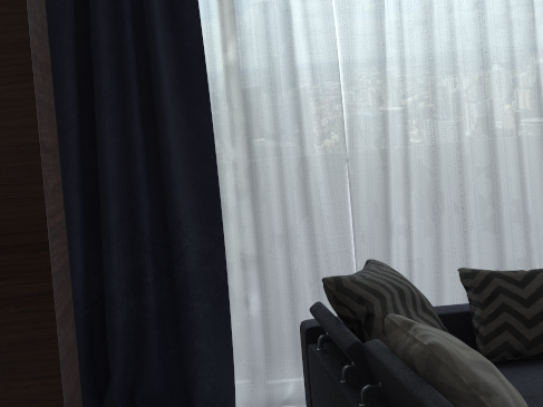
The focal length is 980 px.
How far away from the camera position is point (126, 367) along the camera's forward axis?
4.44 m

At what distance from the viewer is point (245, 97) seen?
14.5 ft

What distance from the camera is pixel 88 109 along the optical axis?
440cm

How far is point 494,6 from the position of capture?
4.61 metres

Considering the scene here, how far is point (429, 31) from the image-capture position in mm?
4507

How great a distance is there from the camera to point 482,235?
4655 mm

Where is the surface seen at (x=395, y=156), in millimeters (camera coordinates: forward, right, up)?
(4597, 568, 217)

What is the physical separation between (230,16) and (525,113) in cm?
144

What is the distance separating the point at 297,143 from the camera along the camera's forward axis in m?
4.49

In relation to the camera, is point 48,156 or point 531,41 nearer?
point 48,156

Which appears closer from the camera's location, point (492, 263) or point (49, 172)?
point (49, 172)

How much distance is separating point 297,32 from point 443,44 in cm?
68

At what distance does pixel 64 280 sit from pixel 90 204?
4.69 feet

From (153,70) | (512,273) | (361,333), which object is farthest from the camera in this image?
(153,70)

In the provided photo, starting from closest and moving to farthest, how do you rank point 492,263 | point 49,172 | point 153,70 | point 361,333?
point 49,172
point 361,333
point 153,70
point 492,263

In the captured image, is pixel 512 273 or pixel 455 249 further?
pixel 455 249

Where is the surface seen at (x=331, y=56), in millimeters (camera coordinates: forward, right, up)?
(4501, 272, 671)

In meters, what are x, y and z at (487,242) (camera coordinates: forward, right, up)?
(4.64, 0.99, -0.18)

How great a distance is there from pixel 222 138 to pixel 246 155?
14 centimetres

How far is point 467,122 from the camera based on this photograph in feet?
15.2

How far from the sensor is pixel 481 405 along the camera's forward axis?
2542mm

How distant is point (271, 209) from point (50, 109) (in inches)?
66.3

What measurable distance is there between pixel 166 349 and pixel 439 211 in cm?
140
